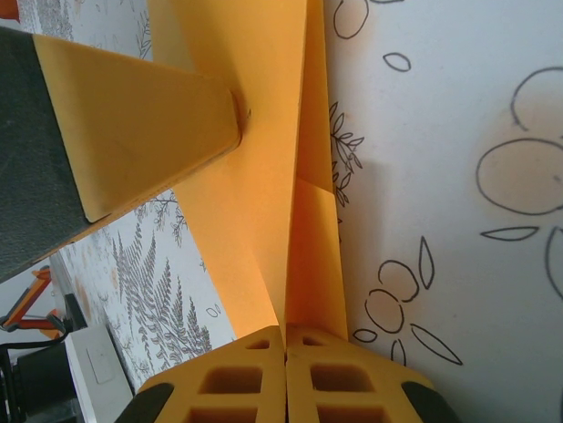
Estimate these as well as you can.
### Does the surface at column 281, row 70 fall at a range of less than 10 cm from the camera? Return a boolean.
True

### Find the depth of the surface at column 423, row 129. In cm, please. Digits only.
6.1

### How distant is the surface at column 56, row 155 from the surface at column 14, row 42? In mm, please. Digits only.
20

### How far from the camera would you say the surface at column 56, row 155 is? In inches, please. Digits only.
2.7

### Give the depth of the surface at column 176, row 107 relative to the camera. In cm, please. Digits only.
7.8

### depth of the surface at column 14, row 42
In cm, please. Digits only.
6.3

